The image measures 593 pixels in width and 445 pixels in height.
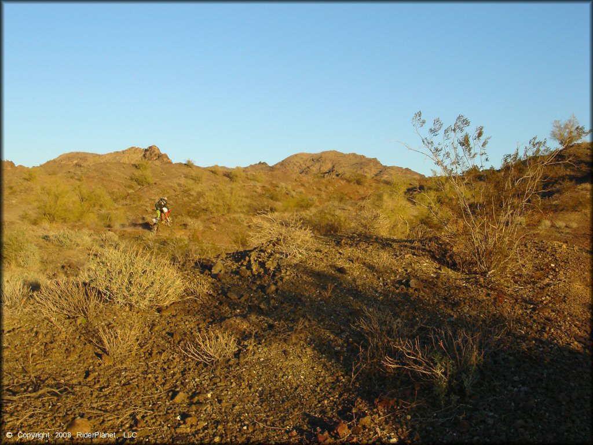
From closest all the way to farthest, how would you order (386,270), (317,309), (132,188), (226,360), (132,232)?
(226,360), (317,309), (386,270), (132,232), (132,188)

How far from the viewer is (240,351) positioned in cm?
488

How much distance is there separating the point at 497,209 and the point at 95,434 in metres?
6.65

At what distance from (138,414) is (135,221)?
71.4 feet

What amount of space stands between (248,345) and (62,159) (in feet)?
223

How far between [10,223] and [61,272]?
35.7 feet

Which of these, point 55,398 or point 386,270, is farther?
point 386,270

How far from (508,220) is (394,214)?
5150mm

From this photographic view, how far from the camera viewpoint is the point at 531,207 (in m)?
8.23

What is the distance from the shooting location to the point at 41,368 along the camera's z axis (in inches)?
176

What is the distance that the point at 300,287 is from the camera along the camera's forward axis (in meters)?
6.52

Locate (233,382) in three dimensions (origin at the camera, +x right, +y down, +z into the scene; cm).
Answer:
(-68, 172, 432)

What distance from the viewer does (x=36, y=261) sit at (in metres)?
11.0

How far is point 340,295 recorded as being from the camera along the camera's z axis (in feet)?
20.3

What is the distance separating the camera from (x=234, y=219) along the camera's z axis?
76.2ft

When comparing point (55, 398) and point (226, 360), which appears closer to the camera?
point (55, 398)

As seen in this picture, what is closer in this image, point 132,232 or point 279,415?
point 279,415

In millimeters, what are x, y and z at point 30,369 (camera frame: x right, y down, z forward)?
(-2911, 1606, 4398)

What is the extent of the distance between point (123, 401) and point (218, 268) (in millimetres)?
3604

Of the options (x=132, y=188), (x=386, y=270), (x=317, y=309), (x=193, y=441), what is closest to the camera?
(x=193, y=441)

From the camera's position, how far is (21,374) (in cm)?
433

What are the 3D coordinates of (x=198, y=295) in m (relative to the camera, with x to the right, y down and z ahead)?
(-1.56, 1.17, 6.45)

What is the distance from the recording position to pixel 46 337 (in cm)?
509
